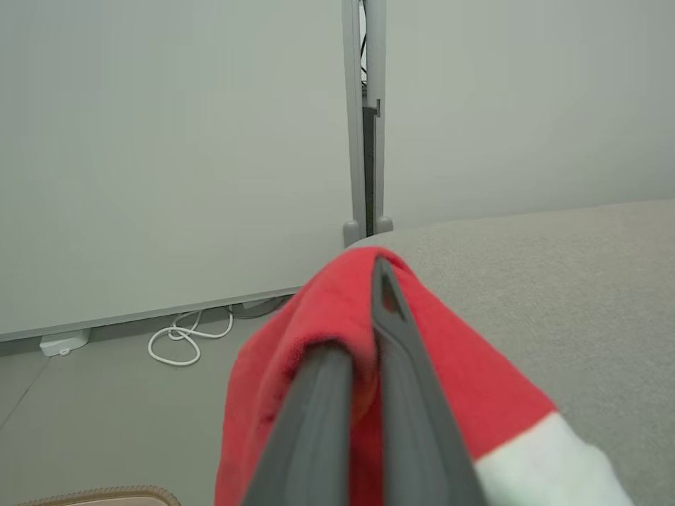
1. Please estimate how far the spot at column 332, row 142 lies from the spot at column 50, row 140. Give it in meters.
0.493 m
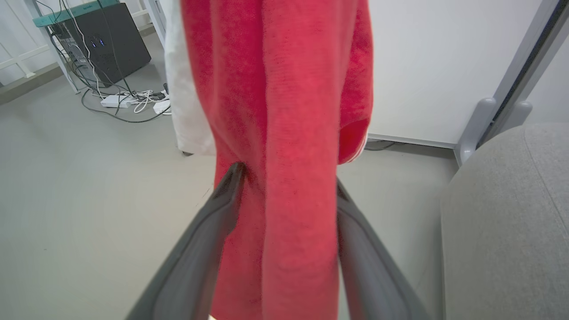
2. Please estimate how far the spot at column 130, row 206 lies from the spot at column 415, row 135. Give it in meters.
0.955 m
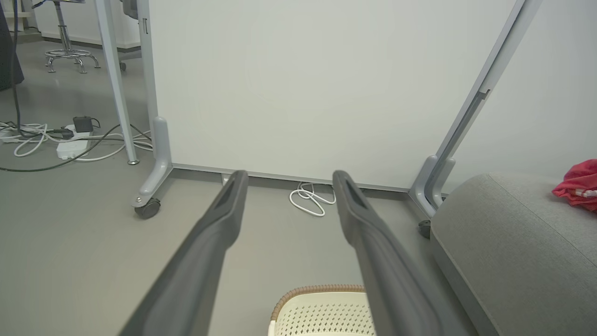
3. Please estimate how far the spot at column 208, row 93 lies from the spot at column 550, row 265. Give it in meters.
0.850 m
